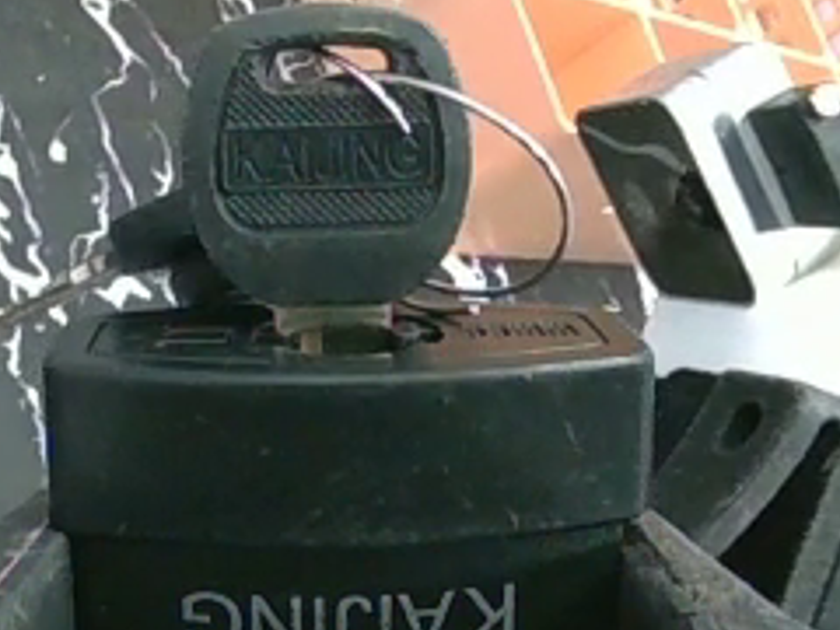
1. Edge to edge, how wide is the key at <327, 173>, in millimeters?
Somewhere near 26 mm.
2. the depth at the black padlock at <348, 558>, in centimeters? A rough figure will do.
That's 12 cm.
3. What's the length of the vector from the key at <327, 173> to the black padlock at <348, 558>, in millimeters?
Best guess: 35 mm.
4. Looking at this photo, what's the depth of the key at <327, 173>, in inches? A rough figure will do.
Looks like 5 in.
